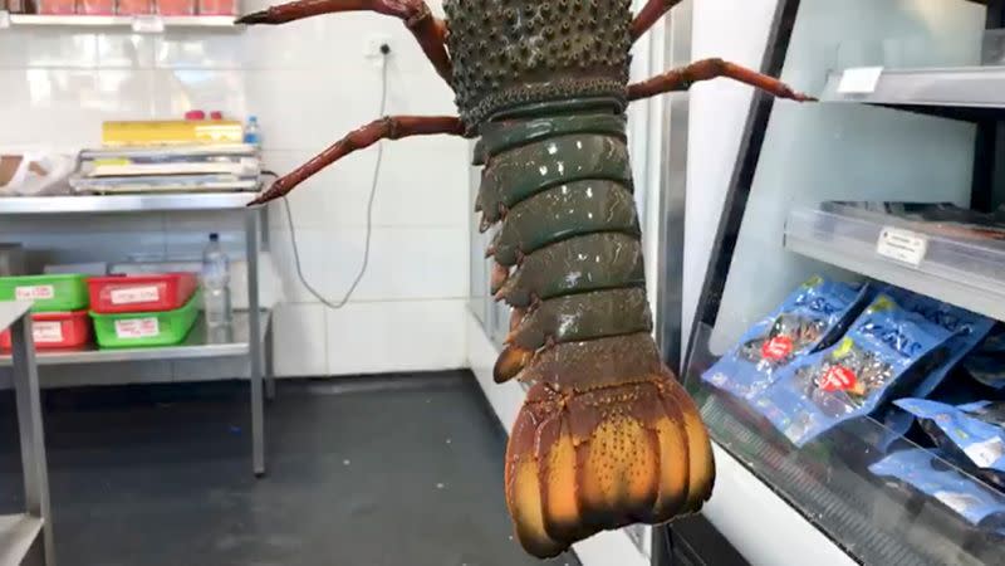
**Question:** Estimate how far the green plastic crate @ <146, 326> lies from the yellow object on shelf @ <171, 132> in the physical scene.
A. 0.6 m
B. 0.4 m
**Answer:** A

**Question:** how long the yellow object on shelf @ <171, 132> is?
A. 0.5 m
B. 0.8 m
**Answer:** A

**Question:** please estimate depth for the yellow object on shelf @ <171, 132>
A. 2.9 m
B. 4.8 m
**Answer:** B

